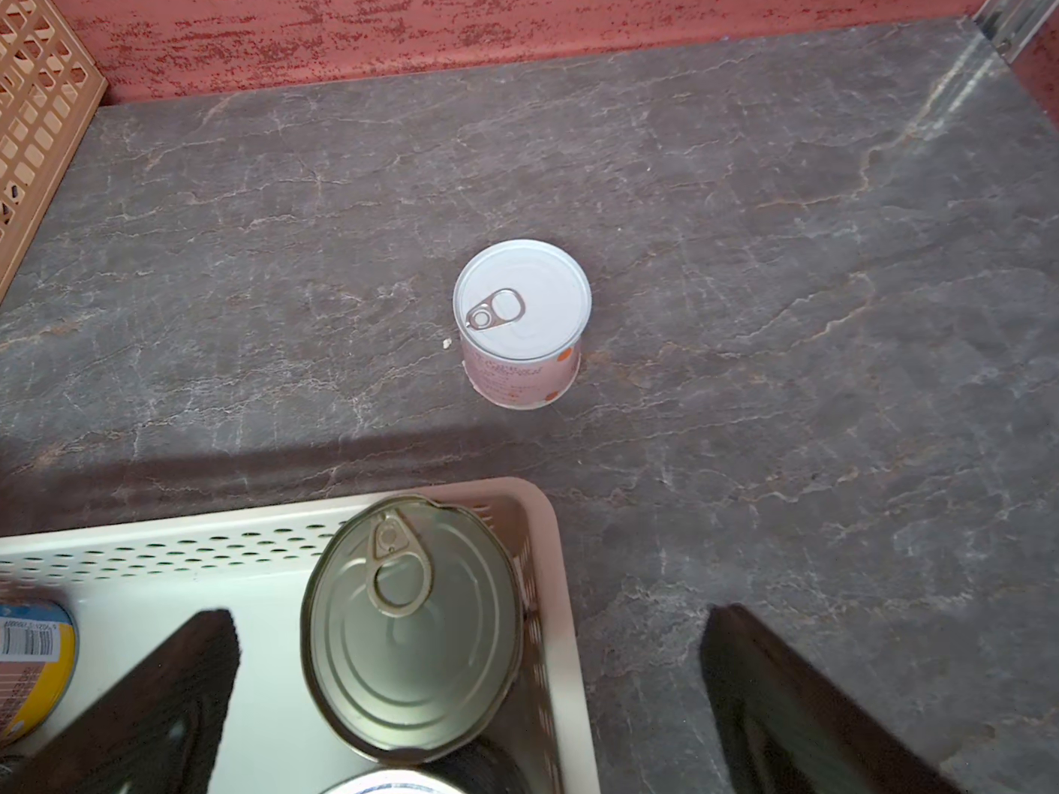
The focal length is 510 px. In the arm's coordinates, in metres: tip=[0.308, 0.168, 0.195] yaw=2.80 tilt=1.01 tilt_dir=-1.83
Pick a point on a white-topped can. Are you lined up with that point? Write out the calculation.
White-topped can: at (522, 287)
Spot straight below the gripper: (495, 655)
Error right in the picture ≈ 0.016 m
Error up in the picture ≈ 0.169 m
Picture right, in the arm's axes = (cos(yaw), sin(yaw)) = (cos(2.80), sin(2.80)) = (-0.942, 0.335)
Picture up, in the arm's axes = (-sin(yaw), cos(yaw)) = (-0.335, -0.942)
Move = error right × picture right + error up × picture up = 0.016 × (-0.942, 0.335) + 0.169 × (-0.335, -0.942) = (-0.072, -0.154) m
Target = tip + move = (0.308, 0.168) + (-0.072, -0.154) = (0.236, 0.014) m
Distance to move = √((-0.072)² + (-0.154)²) = 0.170 m
Lined up (within 0.02 m)? 0.170 ≥ 0.02, so no
